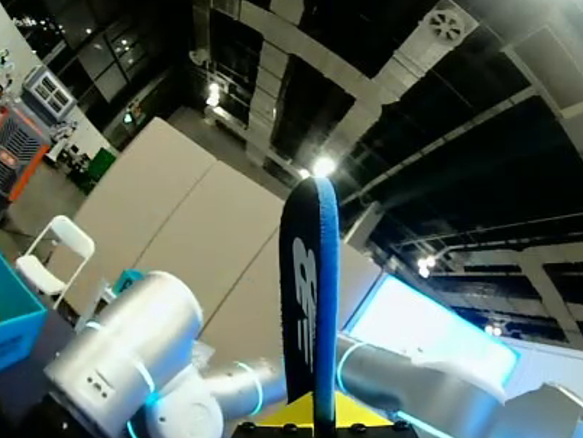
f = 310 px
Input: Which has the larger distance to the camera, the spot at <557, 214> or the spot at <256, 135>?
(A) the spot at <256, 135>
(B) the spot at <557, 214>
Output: A
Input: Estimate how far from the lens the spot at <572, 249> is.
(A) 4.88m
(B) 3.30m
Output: A
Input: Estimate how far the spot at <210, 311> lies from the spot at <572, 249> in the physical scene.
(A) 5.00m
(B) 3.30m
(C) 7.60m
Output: C
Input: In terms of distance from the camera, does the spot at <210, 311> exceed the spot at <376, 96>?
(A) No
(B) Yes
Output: A
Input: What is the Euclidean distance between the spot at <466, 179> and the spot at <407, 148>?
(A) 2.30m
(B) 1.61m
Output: B
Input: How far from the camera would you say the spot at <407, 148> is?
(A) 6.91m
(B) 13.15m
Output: A
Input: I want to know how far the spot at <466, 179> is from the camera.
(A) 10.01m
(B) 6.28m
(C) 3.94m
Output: B
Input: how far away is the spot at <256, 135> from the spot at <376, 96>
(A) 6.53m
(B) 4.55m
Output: B
